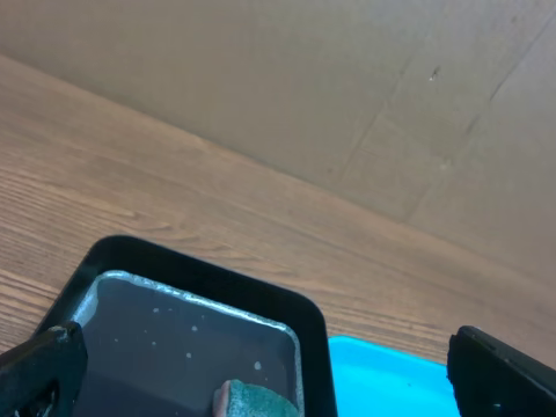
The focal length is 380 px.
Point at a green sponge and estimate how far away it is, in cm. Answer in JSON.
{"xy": [242, 400], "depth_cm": 22.8}
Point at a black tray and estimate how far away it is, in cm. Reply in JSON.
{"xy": [145, 381], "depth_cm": 23.8}
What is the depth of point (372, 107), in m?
0.576
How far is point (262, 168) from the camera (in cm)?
59.9
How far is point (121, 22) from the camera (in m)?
0.535
